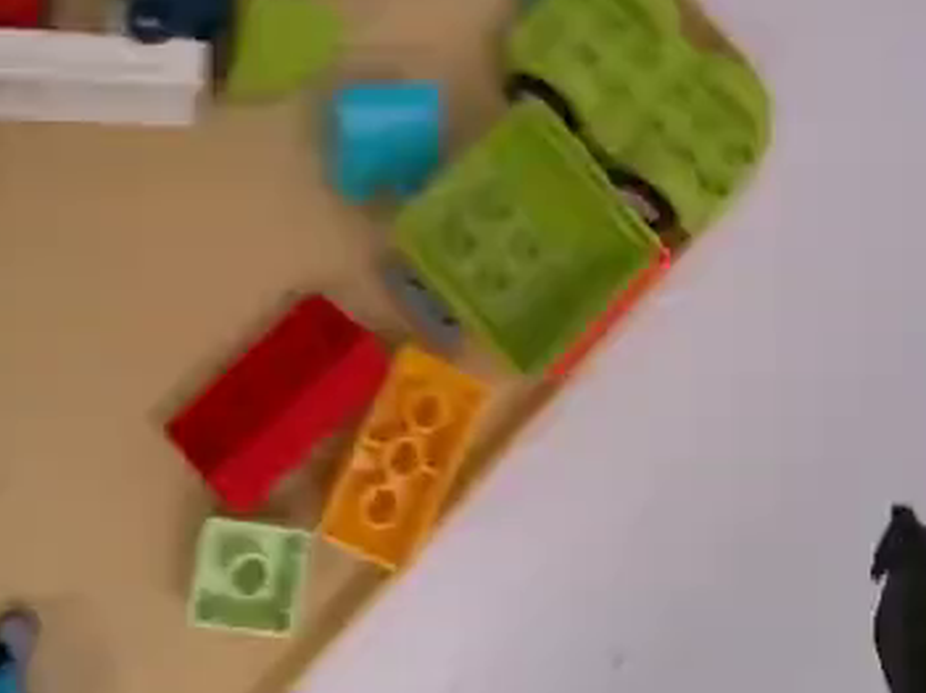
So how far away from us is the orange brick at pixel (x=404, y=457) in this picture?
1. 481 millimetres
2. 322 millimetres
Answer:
2
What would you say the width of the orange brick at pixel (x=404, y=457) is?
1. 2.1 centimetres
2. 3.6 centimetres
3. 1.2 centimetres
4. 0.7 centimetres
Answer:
2
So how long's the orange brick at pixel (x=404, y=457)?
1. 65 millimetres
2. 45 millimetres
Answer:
1
